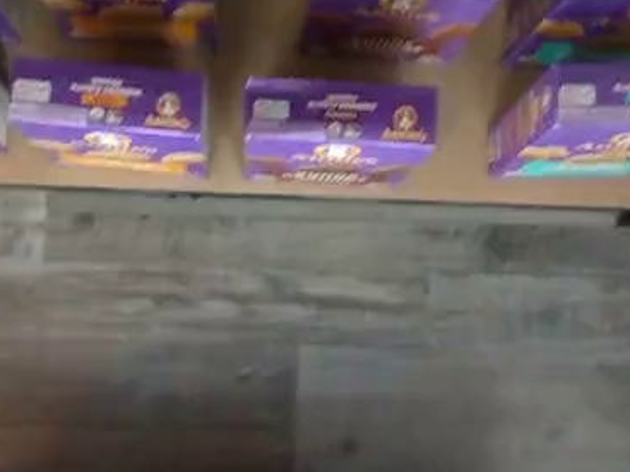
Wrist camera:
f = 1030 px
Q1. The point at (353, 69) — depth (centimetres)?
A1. Somewhere near 96.2 centimetres.

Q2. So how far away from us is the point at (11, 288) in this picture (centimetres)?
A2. Maybe 99.3 centimetres.

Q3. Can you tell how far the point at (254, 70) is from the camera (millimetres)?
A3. About 957 millimetres from the camera.

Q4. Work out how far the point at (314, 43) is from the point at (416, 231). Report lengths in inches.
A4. Around 8.7 inches, point to point.

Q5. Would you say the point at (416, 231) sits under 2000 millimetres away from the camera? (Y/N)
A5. Y

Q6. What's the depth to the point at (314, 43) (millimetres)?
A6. 924 millimetres or so.

